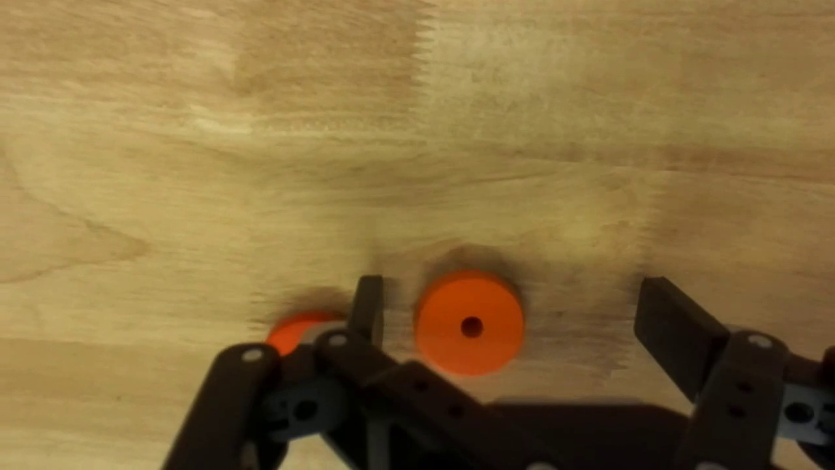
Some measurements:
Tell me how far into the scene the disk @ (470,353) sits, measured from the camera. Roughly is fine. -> 6 in
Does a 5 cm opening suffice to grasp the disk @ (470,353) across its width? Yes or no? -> Yes
